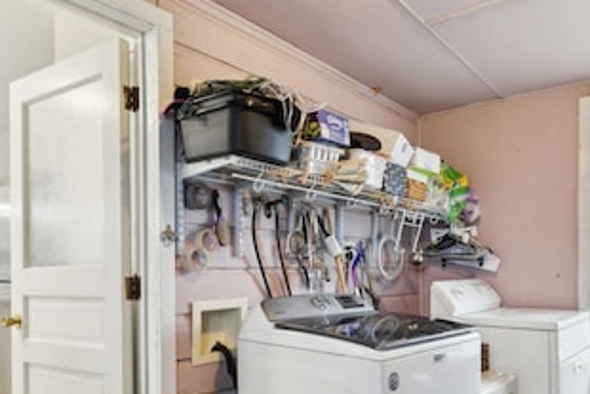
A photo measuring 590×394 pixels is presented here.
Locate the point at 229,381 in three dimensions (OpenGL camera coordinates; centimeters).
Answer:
(-28, -80, -204)

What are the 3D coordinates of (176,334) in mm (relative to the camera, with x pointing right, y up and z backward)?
(-453, -534, -1869)

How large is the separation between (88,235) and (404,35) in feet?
5.42

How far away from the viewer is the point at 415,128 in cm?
357

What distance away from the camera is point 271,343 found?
177 centimetres

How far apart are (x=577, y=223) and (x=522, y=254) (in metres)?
0.35

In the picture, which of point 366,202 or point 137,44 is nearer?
point 137,44

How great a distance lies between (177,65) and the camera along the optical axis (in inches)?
81.4

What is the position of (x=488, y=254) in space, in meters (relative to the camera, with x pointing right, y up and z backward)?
(1.23, -0.38, -3.08)

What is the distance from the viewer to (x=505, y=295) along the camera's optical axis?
3053 millimetres

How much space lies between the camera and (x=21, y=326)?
2233 millimetres

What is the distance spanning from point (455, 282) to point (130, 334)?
1.78 metres

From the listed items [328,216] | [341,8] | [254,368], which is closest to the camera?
[254,368]

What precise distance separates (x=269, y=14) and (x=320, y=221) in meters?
0.96

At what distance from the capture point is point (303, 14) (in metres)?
2.25

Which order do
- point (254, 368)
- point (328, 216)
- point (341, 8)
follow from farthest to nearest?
point (328, 216) > point (341, 8) > point (254, 368)

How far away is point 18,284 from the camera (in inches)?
90.0

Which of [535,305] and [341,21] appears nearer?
[341,21]

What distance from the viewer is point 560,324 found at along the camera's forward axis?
7.38 ft

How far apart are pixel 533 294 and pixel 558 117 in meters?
1.06

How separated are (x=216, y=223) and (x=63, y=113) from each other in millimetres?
799

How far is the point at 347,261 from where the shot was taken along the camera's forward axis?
2676 mm

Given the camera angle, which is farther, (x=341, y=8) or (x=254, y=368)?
(x=341, y=8)
